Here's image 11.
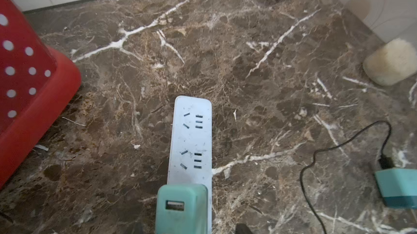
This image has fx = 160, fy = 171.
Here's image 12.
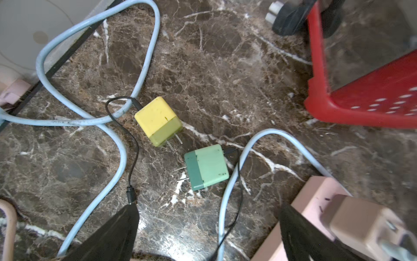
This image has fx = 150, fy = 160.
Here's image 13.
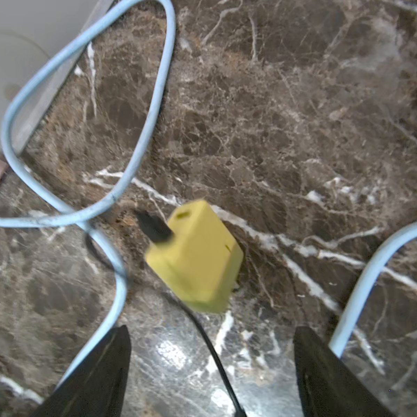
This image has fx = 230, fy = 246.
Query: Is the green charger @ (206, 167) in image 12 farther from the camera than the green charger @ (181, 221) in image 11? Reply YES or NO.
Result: YES
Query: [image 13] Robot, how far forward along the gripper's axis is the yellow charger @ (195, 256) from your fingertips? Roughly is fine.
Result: Roughly 36 millimetres
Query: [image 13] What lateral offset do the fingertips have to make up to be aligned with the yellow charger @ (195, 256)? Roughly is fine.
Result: Left: 7 millimetres
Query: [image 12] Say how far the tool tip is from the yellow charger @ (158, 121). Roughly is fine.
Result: Roughly 116 millimetres
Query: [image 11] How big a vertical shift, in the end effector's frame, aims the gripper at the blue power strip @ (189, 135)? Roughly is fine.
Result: Up: 13 millimetres
